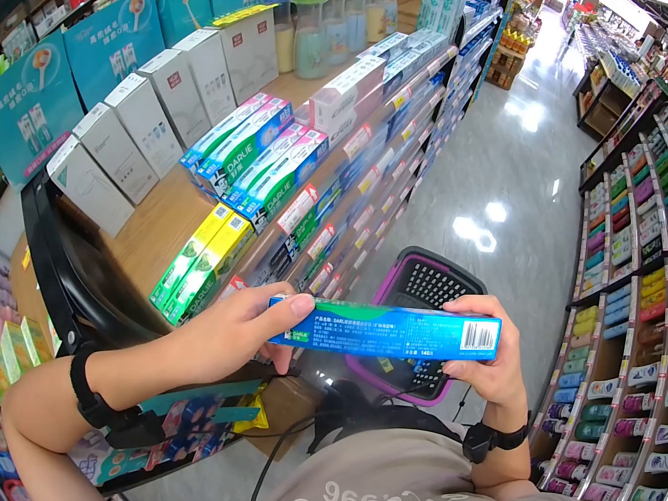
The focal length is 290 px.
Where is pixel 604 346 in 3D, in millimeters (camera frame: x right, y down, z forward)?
(1515, 562, 1023)

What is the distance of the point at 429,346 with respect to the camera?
0.715ft

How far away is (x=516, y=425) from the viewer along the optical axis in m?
0.257

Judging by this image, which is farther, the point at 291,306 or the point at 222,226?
the point at 222,226

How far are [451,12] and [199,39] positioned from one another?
733 millimetres

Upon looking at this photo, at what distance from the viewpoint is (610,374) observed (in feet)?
3.352

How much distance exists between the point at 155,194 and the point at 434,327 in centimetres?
54.1

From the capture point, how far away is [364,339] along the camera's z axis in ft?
0.722

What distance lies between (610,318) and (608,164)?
149.4 centimetres

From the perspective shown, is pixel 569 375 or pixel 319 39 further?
pixel 569 375

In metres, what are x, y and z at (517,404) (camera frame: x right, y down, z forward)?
(0.198, 0.173, 0.238)

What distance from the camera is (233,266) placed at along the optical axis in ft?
1.362

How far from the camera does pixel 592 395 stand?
2.863ft

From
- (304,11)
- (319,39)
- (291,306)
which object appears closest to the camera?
(291,306)

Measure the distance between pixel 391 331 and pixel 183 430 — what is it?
1.922ft

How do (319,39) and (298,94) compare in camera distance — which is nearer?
(319,39)

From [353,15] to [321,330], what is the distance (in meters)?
0.770

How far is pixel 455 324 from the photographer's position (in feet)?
0.716

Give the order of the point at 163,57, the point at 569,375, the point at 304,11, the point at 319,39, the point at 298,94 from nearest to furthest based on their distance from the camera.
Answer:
1. the point at 163,57
2. the point at 304,11
3. the point at 319,39
4. the point at 298,94
5. the point at 569,375

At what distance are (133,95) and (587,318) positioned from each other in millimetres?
2183

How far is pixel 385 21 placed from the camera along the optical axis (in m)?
0.680

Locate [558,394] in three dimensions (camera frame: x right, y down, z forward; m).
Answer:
(1.320, 0.884, 1.182)

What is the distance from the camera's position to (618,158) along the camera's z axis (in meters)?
1.406
